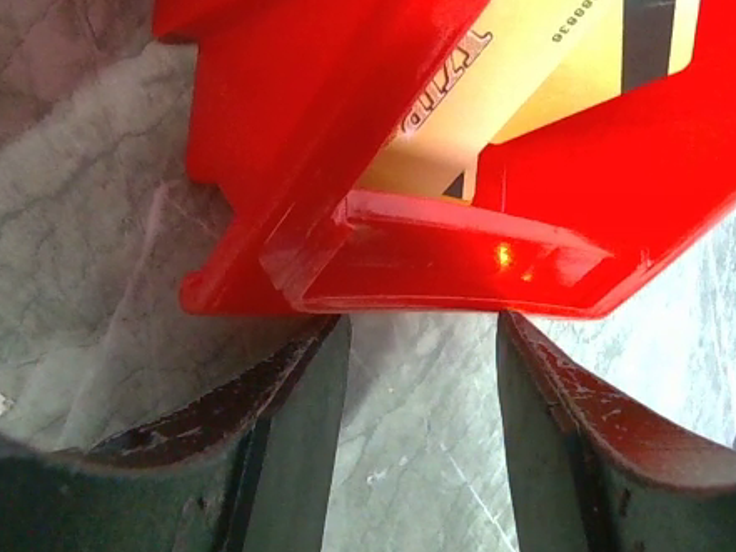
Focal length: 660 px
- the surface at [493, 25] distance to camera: 0.117 m
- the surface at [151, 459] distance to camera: 0.070 m
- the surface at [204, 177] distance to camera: 0.123 m
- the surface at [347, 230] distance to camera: 0.102 m
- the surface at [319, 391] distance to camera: 0.112 m
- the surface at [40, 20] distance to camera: 0.114 m
